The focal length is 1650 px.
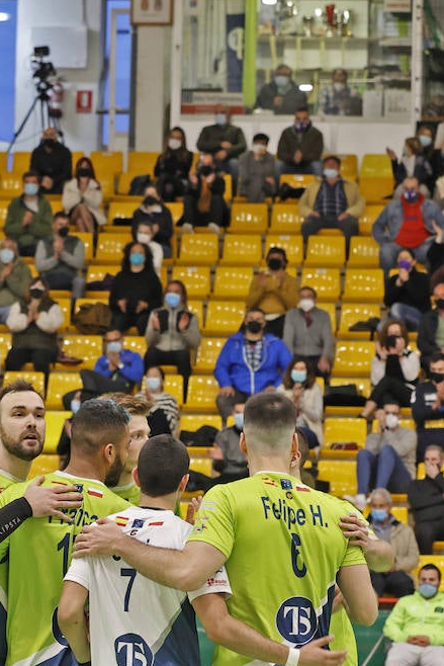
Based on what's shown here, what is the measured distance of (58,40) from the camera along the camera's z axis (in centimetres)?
2751

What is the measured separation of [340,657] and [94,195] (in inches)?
710

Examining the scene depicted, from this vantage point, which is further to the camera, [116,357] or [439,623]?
[116,357]

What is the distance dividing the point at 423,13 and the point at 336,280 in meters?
6.12

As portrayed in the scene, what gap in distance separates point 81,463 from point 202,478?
9480 millimetres

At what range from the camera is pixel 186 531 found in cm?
593

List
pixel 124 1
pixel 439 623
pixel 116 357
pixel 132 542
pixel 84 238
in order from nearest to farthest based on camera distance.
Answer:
pixel 132 542 → pixel 439 623 → pixel 116 357 → pixel 84 238 → pixel 124 1

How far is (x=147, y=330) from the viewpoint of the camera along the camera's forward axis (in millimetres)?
20194

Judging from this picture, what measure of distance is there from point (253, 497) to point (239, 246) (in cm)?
1711

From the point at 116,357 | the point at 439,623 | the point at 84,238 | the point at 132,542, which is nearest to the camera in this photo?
the point at 132,542

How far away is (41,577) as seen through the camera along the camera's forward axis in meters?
6.15

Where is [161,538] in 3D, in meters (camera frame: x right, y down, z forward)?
(-0.22, 0.73, 5.85)

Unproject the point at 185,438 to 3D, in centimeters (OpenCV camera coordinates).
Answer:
(-41, 120, 1877)

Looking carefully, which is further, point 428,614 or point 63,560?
point 428,614

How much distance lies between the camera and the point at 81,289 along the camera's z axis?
72.0ft

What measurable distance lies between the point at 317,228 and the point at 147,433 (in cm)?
1594

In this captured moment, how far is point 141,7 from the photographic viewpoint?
24807 mm

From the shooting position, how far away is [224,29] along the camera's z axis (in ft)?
86.0

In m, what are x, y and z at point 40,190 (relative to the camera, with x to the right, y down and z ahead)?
(-2.61, -2.04, 23.93)

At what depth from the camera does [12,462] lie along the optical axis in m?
6.36

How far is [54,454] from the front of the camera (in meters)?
19.0

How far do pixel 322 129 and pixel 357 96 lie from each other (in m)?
0.74

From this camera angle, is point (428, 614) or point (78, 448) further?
point (428, 614)
